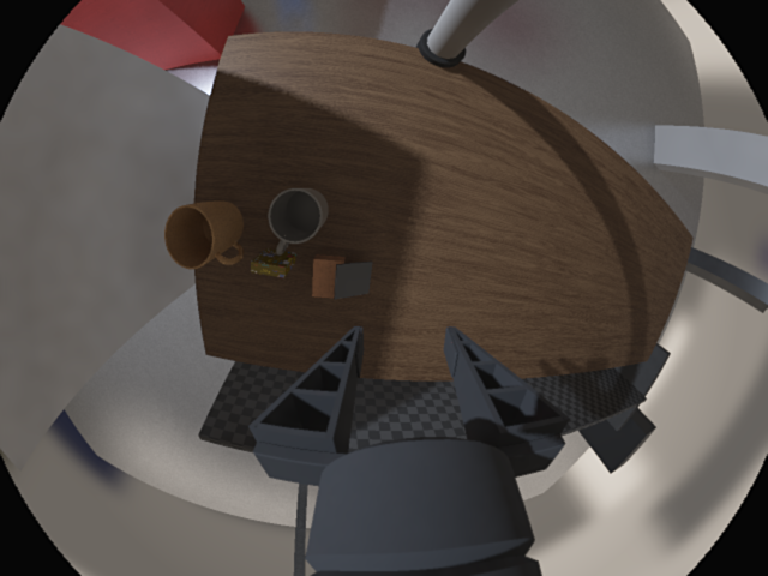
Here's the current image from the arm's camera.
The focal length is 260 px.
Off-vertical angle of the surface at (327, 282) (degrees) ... 90 degrees
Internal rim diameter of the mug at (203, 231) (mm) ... 92 mm
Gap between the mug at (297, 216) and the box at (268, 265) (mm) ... 9 mm
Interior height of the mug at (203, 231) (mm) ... 116 mm
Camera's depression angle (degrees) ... 67 degrees
